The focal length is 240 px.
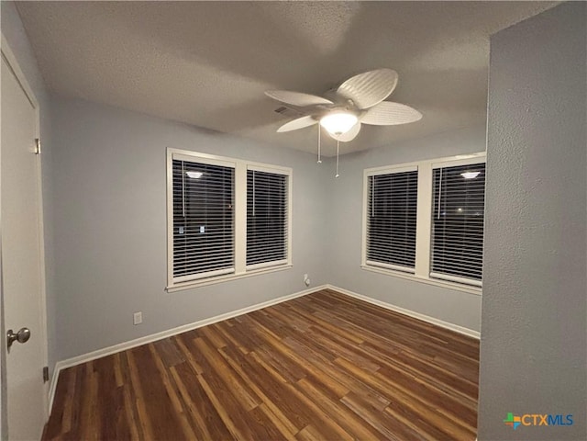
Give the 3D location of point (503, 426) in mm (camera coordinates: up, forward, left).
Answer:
(-1153, 1349, -1179)

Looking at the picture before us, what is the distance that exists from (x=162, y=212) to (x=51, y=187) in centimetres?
91

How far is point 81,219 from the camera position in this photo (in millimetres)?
2246

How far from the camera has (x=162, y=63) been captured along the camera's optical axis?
1.68 meters

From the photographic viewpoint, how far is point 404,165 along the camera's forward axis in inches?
135

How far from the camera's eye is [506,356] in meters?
1.33

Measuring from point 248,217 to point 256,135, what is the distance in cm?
115

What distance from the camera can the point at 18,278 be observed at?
3.93 feet

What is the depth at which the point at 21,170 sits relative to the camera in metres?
1.31

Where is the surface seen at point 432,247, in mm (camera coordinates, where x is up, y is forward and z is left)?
(-365, 3244, -1872)

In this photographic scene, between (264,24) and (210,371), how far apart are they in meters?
2.66

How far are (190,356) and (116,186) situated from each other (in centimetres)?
187

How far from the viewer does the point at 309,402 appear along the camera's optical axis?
1828mm

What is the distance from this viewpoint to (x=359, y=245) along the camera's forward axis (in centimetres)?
403

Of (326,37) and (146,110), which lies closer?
(326,37)

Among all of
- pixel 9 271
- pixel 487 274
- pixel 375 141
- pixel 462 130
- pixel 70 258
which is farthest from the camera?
pixel 375 141

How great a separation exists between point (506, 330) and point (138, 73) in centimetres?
293

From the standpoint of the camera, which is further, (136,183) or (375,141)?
(375,141)

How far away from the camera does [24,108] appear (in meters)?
1.36

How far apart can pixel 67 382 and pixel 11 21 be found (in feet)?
8.27

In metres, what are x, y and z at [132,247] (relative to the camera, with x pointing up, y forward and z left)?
(-0.29, 2.54, 1.70)

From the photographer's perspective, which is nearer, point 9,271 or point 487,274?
point 9,271

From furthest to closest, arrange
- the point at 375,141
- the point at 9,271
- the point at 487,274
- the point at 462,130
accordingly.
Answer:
the point at 375,141 > the point at 462,130 > the point at 487,274 > the point at 9,271
